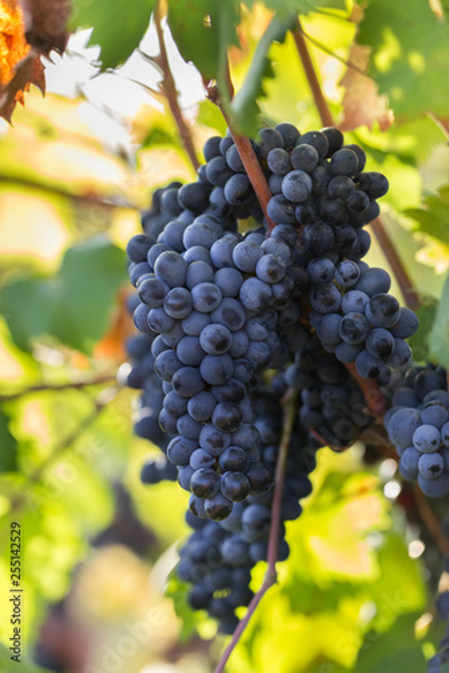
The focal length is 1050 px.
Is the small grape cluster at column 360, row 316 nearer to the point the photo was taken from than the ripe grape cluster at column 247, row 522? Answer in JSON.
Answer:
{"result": true}
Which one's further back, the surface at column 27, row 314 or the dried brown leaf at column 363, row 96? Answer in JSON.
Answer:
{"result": "surface at column 27, row 314"}
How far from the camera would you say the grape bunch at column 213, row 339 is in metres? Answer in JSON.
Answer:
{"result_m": 0.494}
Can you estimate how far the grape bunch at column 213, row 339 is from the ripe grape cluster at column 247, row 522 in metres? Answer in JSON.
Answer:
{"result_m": 0.155}
